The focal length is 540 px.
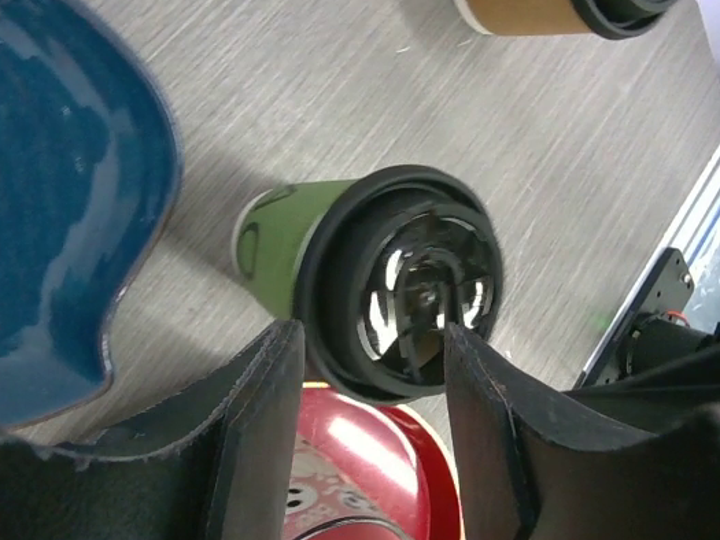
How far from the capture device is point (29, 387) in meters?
0.212

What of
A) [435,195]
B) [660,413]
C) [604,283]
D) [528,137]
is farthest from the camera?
[604,283]

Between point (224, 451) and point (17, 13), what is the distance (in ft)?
0.626

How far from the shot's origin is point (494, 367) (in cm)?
10.3

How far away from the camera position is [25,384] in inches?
8.31

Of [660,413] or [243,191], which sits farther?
[243,191]

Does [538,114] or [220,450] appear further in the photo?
[538,114]

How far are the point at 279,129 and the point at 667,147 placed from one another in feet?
1.246

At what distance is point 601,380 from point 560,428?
446 mm

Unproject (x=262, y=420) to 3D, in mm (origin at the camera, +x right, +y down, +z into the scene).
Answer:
(-17, 27, 98)

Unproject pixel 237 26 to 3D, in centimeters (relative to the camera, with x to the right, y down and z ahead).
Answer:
(-5.7, -11.4, 25.2)

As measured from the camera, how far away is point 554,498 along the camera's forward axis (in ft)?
0.185

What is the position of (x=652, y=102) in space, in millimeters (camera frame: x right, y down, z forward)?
(251, -145, 447)

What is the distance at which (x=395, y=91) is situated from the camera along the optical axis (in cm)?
30.6

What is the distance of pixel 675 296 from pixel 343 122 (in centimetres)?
40.2

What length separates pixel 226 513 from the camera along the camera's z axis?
3.00 inches

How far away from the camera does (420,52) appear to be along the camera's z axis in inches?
12.18

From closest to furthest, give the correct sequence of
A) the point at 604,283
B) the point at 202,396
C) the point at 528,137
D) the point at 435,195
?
the point at 202,396, the point at 435,195, the point at 528,137, the point at 604,283

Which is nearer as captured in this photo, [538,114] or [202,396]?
[202,396]

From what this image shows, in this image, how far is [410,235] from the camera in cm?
17.6

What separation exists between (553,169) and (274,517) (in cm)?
34.8

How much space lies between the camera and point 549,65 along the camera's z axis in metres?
0.370

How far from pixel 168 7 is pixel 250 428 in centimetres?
21.3
